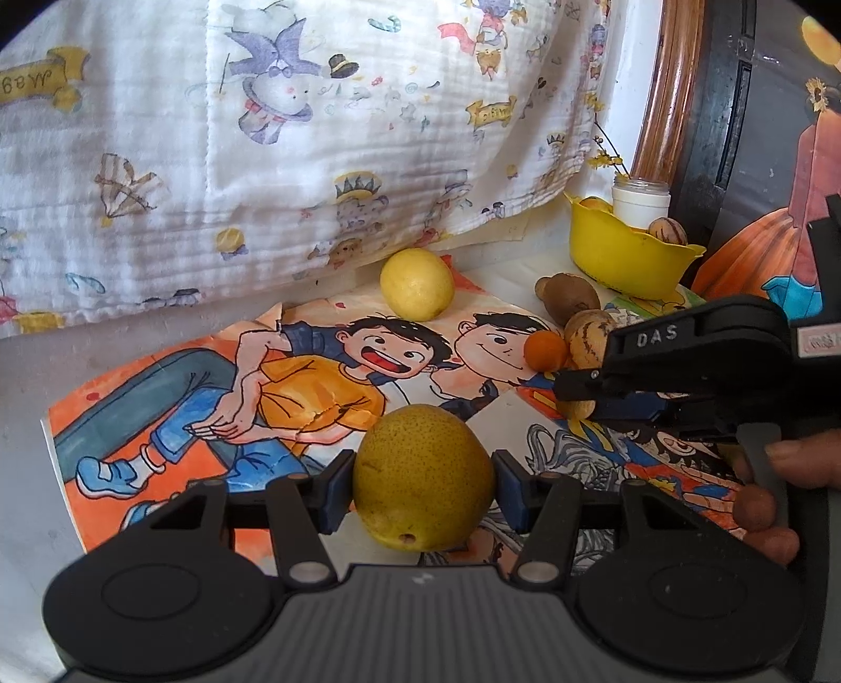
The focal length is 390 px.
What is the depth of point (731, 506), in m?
0.191
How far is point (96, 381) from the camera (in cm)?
16.9
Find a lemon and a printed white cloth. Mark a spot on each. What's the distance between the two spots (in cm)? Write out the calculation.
Lemon: pixel (416, 283), depth ≈ 28.4 cm
Printed white cloth: pixel (188, 153), depth ≈ 13.1 cm
Difference in the image plane ≈ 10.5 cm
Depth difference = 28.4 - 13.1 = 15.3 cm
Straight-line distance = √(difference in the image plane² + depth difference²) = √(10.5² + 15.3²) = 18.6 cm
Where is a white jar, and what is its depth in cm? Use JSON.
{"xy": [640, 202], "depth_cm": 40.6}
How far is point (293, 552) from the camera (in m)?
0.065
